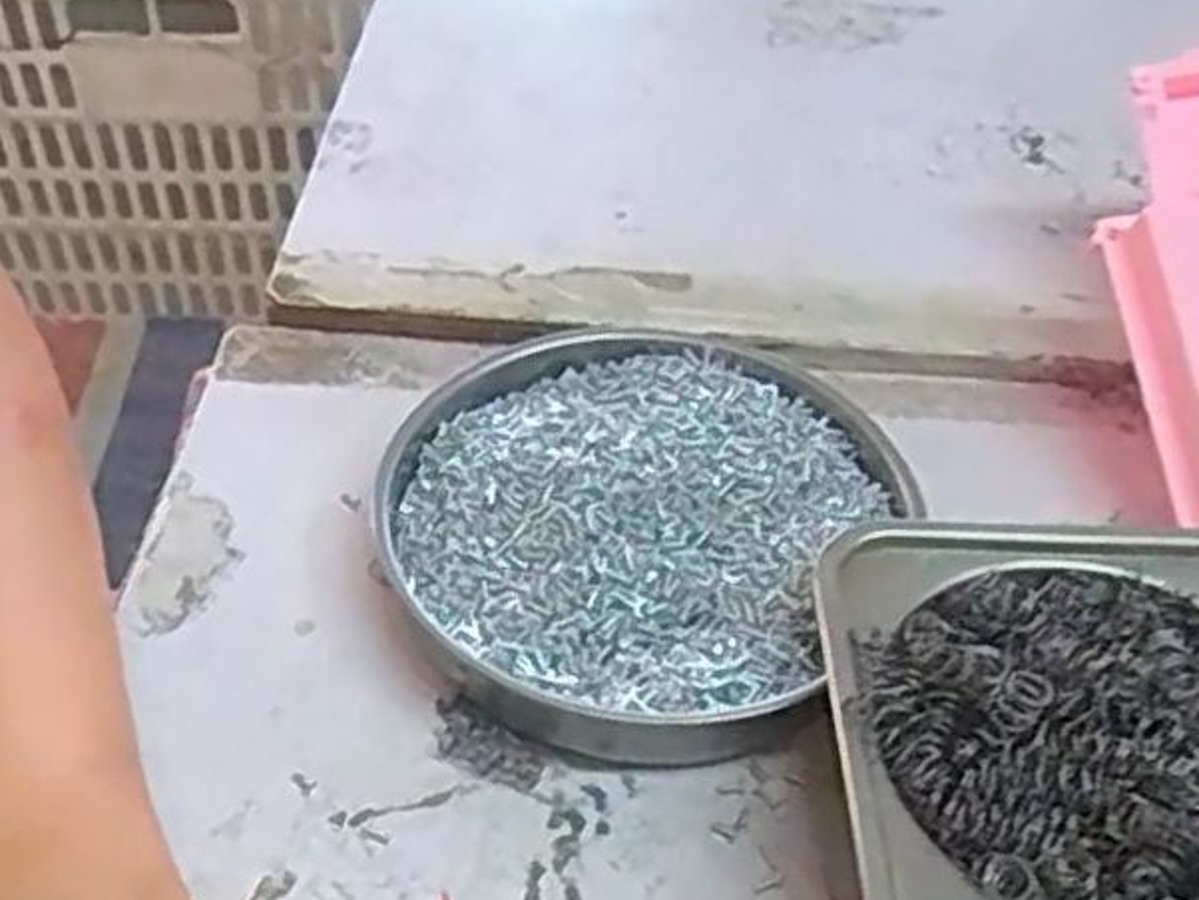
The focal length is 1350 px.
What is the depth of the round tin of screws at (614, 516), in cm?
35.2
